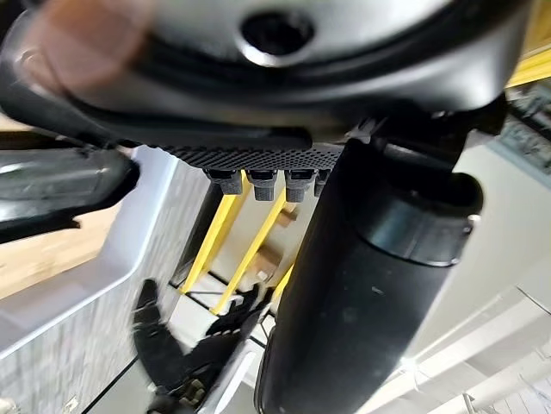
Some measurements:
Input: The spot at pixel (209, 55) and the spot at pixel (45, 279): distance, in millimetres?
Output: 670 mm
Input: How far is the spot at pixel (220, 159) to the spot at pixel (18, 285), in millimetres?
Output: 601 mm
Input: Compute the depth of the spot at pixel (481, 110) in camera coordinates. Give it in millimetres.
Output: 51 mm
